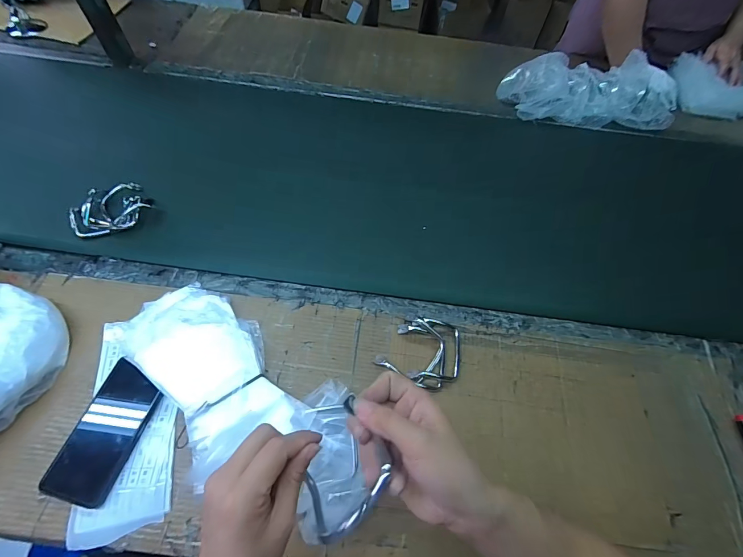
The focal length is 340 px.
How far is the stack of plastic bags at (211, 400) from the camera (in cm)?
46.3
